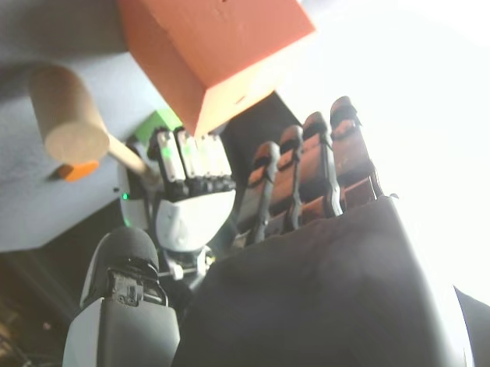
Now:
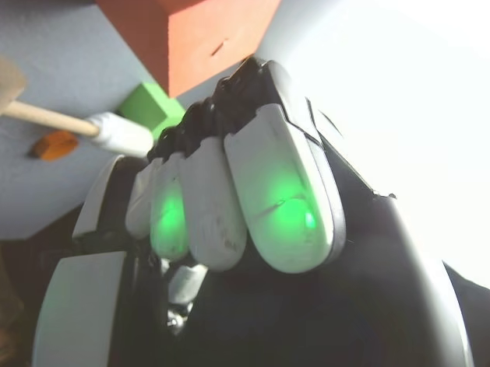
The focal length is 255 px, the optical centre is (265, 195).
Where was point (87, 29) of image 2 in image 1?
[118, 72]
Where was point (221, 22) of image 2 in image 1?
[247, 82]
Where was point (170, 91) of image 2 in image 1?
[195, 134]
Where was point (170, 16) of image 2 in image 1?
[207, 89]
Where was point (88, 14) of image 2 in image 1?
[121, 60]
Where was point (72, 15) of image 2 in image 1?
[107, 62]
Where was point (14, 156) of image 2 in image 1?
[39, 179]
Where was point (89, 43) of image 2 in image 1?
[118, 83]
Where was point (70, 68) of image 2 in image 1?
[99, 103]
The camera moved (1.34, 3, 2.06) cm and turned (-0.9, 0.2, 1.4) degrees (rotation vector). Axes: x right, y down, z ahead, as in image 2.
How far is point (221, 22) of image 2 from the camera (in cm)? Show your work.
In image 1: (247, 82)
Lens distortion: small
Without the rotation = (247, 82) rotated by (0.9, -0.2, -1.4) degrees = (243, 78)
Shift in y = 78 - 22 = 56 px
Pixels from centre = 78 - 195 = -117 px
Depth = (focal length * move down - pixels from centre * move ahead) / shift = (255 * 3 - (-117) * 2.06) / 56 = (765 - (-241.02)) / 56 = 1006.02 / 56 = 18.0 cm
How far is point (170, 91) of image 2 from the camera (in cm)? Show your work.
In image 1: (195, 134)
Lens distortion: small
Without the rotation = (195, 134) rotated by (0.9, -0.2, -1.4) degrees = (192, 131)
Shift in y = 131 - 91 = 40 px
Pixels from centre = 131 - 195 = -64 px
Depth = (focal length * move down - pixels from centre * move ahead) / shift = (255 * 3 - (-64) * 2.06) / 40 = (765 - (-131.84)) / 40 = 896.84 / 40 = 22.4 cm
